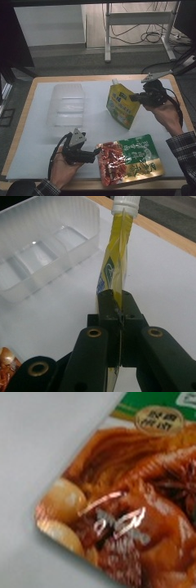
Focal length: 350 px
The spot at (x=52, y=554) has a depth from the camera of 15.8 centimetres.
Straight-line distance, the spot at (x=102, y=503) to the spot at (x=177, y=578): 4.4 centimetres.
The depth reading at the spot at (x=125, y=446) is 19.0 centimetres.
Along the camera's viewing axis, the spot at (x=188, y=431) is 19.6 centimetres out.
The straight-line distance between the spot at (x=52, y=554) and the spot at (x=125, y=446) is 7.0 centimetres.
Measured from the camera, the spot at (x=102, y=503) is 16.8 centimetres away.
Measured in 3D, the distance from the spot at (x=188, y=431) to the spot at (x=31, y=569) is 10.9 centimetres.
